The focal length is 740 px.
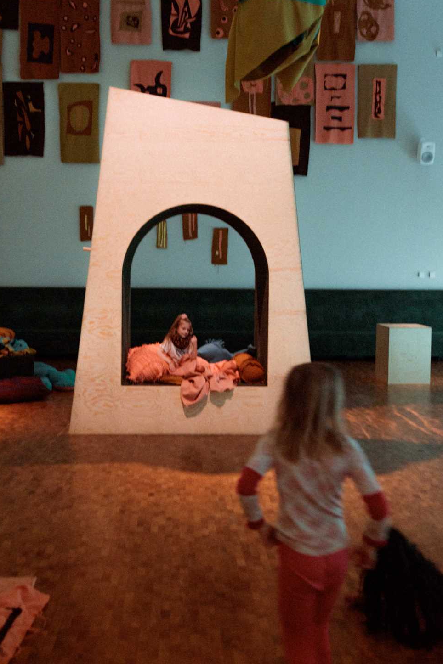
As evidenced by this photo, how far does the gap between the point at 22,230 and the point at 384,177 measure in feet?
16.4

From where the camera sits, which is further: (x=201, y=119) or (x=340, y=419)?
(x=201, y=119)

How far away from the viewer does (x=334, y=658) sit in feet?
8.57

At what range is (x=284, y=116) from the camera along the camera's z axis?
990 cm

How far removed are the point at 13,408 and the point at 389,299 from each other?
5523mm

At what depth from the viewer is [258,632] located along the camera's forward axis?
2775 millimetres

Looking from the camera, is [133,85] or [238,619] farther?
[133,85]

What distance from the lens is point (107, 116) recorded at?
17.6 ft

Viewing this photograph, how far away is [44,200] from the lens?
9899mm

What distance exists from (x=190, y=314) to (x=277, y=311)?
4328 millimetres

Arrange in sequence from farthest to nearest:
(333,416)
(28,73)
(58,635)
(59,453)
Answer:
(28,73) > (59,453) > (58,635) > (333,416)

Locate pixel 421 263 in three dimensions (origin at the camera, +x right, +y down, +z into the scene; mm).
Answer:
(2787, -960, 10368)

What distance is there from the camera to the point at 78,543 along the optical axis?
358 cm

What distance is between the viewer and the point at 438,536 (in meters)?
3.72

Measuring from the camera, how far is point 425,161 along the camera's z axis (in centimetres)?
1013

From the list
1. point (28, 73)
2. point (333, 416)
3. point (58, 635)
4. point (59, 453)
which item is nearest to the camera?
point (333, 416)

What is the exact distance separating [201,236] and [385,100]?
308 centimetres

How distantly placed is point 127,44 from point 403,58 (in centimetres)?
374

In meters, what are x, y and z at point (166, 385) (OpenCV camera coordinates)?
(-0.42, 0.41, 5.65)

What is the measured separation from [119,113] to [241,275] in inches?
193

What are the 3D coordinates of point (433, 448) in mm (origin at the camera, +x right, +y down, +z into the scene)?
(1541, 852, 5444)

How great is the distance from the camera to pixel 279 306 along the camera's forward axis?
5.55 metres

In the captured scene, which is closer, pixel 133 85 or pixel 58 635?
pixel 58 635
